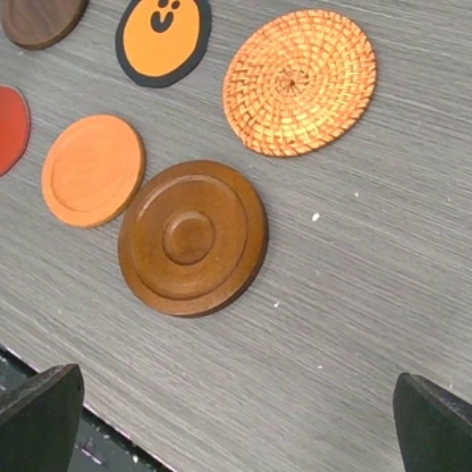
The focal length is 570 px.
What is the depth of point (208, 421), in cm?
37.3
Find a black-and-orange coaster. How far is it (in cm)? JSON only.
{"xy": [148, 39], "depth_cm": 44.1}
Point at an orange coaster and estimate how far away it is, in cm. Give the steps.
Location: (94, 159)
Edges: (59, 219), (126, 122)
Apparent size = √((126 − 59)² + (219 − 122)²) = 118 px
Actual size ≈ 8.9 cm
Depth = focal length × actual size ÷ apparent size = 570 × 8.9 ÷ 118 = 43.0 cm
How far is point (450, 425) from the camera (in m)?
0.110
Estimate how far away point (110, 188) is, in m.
0.425
